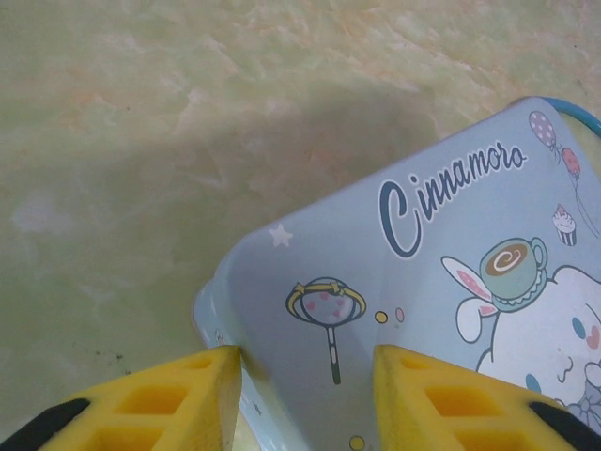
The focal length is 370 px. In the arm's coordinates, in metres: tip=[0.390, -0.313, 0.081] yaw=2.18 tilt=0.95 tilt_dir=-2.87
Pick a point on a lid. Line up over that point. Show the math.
Lid: at (305, 377)
Spot straight below the gripper: (302, 340)
Offset right in the picture ≈ 0.001 m
Offset up in the picture ≈ -0.009 m
Picture right, in the arm's axes = (cos(yaw), sin(yaw)) = (cos(2.18), sin(2.18)) = (-0.572, 0.820)
Picture up, in the arm's axes = (-sin(yaw), cos(yaw)) = (-0.820, -0.572)
Move = offset right · picture right + offset up · picture up = 0.001 · (-0.572, 0.820) + (-0.009) · (-0.820, -0.572) = (0.007, 0.006) m
New position = tip + move = (0.390, -0.313) + (0.007, 0.006) = (0.397, -0.307) m
Distance to move = √(0.007² + 0.006²) = 0.009 m
Lined up before moving (within 0.02 m)? 0.009 < 0.02, so yes
